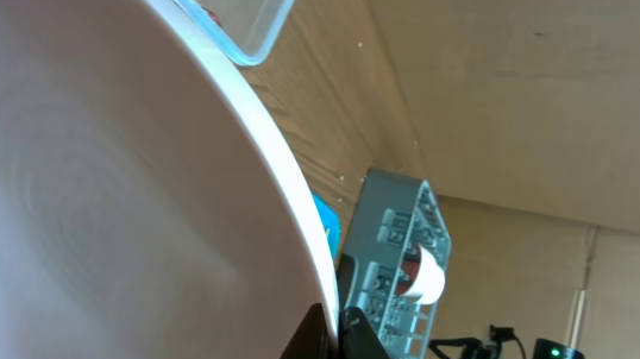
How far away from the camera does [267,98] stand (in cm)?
42.1

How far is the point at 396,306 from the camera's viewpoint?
963 millimetres

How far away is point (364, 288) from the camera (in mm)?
636

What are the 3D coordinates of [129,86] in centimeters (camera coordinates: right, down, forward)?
(-4.7, -2.3, 9.8)

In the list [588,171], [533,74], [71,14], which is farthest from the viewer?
[588,171]

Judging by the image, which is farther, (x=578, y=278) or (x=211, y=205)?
(x=578, y=278)

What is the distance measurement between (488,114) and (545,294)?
69.1 centimetres

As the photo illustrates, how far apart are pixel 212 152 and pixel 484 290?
1.26 m

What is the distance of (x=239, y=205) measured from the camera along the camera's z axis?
0.344ft

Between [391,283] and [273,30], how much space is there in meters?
0.49

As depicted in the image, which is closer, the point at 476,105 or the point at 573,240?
the point at 476,105

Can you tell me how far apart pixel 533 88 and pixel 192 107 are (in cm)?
68.7

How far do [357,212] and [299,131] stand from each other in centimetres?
25.0

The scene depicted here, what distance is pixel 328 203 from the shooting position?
594mm

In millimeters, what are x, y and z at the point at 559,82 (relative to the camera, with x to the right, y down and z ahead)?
(387, -156, 606)

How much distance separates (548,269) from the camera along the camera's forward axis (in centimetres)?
114.2

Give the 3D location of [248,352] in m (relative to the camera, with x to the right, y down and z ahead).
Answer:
(-0.023, 0.054, 0.121)

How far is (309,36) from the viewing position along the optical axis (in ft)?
1.54

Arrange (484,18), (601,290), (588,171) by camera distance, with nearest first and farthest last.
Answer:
(484,18)
(588,171)
(601,290)

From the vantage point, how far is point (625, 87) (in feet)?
1.86

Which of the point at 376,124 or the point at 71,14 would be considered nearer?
the point at 71,14

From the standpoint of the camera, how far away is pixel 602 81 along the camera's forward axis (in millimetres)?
572

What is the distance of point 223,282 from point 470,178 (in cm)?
105.3
